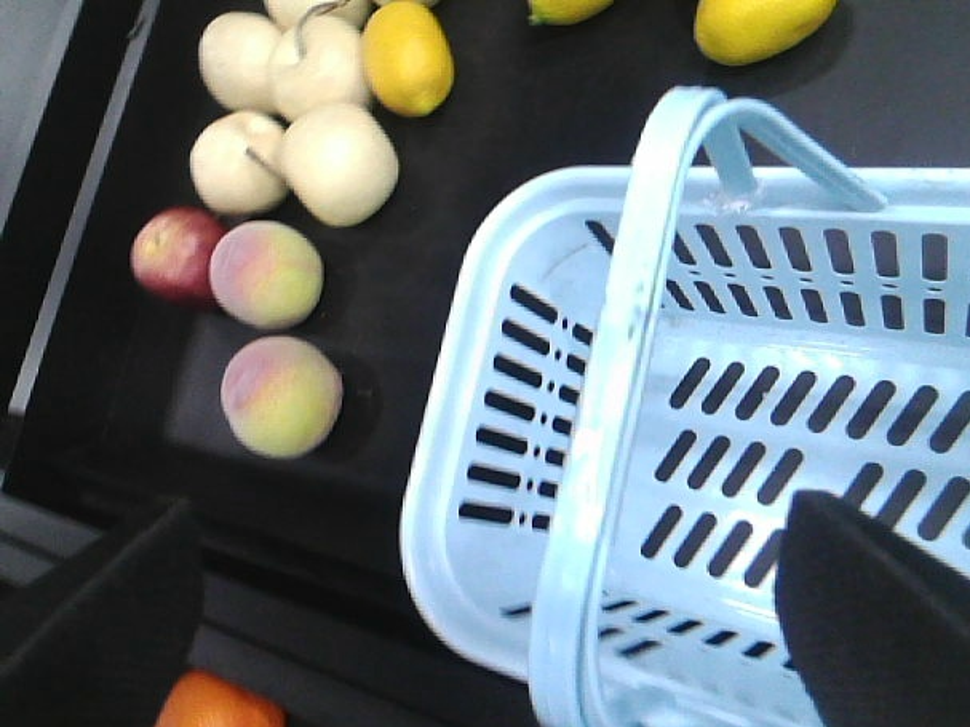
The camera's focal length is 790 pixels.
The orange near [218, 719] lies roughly 417 mm from the fingertips.
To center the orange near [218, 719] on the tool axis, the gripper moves 156 mm left and 296 mm down.
